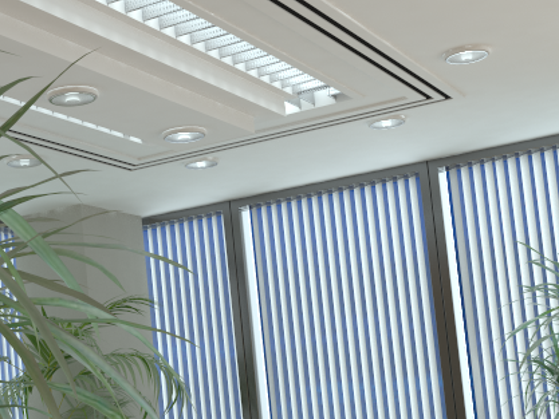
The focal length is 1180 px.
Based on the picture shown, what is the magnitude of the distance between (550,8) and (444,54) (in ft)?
2.05

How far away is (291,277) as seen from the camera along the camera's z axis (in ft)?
28.0

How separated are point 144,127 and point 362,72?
111 cm

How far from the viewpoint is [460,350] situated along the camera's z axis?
7870 mm

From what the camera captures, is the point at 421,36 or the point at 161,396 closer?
the point at 421,36

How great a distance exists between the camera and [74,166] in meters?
7.17

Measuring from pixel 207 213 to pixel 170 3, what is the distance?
159 inches

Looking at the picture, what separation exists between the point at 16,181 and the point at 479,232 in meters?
3.07

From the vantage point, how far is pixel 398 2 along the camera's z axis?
4980 mm

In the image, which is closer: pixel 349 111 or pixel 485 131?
pixel 349 111

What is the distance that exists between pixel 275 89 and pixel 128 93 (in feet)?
3.50

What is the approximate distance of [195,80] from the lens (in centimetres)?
539

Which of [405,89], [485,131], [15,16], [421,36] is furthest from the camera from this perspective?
[485,131]

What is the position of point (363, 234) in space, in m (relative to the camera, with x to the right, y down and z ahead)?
(0.59, 0.18, 8.31)

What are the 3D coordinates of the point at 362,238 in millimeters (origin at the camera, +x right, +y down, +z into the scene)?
(580, 211, 8329)

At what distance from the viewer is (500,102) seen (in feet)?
22.2

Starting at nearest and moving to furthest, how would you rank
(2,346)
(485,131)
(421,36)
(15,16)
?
(15,16) < (421,36) < (485,131) < (2,346)

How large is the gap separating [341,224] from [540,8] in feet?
11.0

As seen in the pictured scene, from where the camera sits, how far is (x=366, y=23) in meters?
5.20

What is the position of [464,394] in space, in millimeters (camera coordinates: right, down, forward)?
(1221, 1223, 7791)

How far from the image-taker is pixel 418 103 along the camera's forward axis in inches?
258

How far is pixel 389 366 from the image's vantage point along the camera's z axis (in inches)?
319

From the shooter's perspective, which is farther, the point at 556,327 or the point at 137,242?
the point at 137,242
